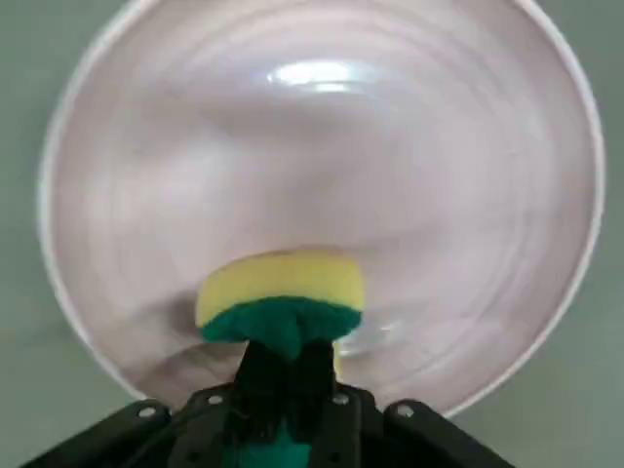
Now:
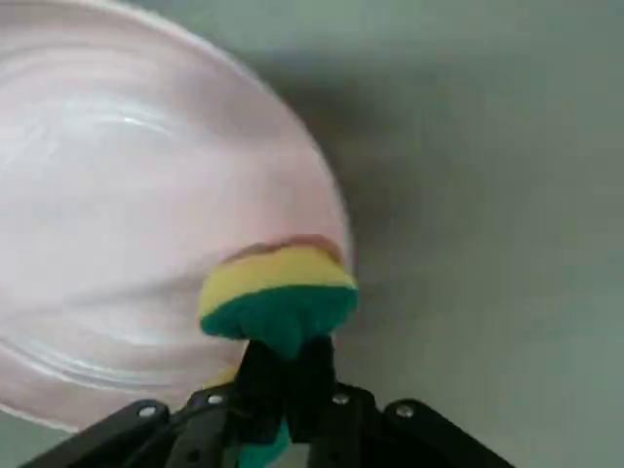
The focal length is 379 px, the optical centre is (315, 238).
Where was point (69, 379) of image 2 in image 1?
hidden
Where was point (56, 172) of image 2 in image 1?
[266, 158]
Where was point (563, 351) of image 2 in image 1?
out of view
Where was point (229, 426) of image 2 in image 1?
on the gripper
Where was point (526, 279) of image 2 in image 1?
out of view
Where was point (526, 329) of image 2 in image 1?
out of view
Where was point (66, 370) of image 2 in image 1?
hidden
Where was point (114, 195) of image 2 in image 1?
[327, 179]
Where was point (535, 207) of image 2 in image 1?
out of view
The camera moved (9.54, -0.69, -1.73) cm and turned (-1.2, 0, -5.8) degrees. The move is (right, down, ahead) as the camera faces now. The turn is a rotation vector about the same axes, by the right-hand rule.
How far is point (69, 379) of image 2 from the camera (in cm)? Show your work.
Match in image 1: hidden, so can't triangulate
Estimated depth ≈ 19.3 cm
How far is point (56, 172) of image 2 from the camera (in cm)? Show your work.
Match in image 1: (266, 158)
Lens distortion: small
Corrected for the turn = (266, 158) rotated by (1.2, 0, 5.8) degrees = (275, 145)
Parallax in x = 275 - 56 = 219 px
Pixels from centre = 275 - 315 = -40 px
Depth = (focal length * move right - pixels from centre * move ahead) / parallax = (379 * 9.54 - (-40) * (-1.73)) / 219 = (3615.66 - 69.2) / 219 = 3546.46 / 219 = 16.2 cm
